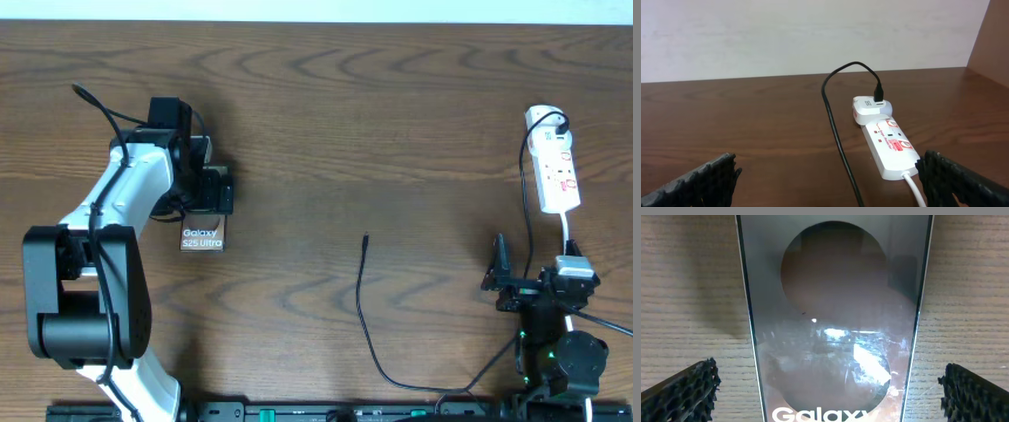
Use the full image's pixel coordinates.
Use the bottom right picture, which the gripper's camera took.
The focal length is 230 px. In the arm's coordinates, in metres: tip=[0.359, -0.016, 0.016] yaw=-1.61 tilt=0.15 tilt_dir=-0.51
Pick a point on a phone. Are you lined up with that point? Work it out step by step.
Phone: at (833, 294)
Spot straight below the gripper: (830, 352)
Gap right in the image ≈ 0.001 m
Gap up in the image ≈ 0.030 m
Image right, in the arm's axes = (cos(yaw), sin(yaw)) = (cos(-1.61), sin(-1.61)) = (-0.039, -0.999)
Image up, in the arm's axes = (-sin(yaw), cos(yaw)) = (0.999, -0.039)
Move = gap right × image right + gap up × image up = 0.001 × (-0.039, -0.999) + 0.030 × (0.999, -0.039) = (0.030, -0.002) m
Goal = tip + move = (0.359, -0.016) + (0.030, -0.002) = (0.389, -0.018) m
Length of the move = √(0.030² + (-0.002)²) = 0.030 m
Lined up (within 0.02 m)? 0.030 ≥ 0.02, so no
